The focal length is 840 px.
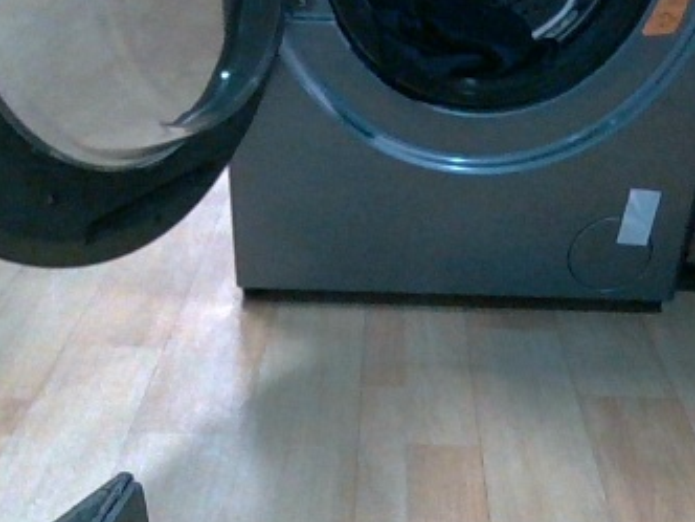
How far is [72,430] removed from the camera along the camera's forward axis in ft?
3.00

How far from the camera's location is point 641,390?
1.02 m

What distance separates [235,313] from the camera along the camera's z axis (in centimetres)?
113.8

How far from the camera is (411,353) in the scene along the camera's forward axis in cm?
106.9

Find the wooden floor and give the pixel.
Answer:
[361, 411]

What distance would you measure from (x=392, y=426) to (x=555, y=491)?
196mm

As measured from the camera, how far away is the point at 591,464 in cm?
89.0

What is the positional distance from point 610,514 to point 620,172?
45.4 centimetres

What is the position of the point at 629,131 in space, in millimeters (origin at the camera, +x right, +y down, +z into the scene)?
(350, -160, 1040)

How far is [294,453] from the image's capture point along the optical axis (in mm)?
890

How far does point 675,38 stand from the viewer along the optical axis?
0.99 m

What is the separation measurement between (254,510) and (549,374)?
1.404 feet

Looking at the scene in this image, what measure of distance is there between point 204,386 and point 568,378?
0.45 metres

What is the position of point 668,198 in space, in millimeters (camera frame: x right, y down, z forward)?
(423, -82, 1089)

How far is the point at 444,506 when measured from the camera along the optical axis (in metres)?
0.83
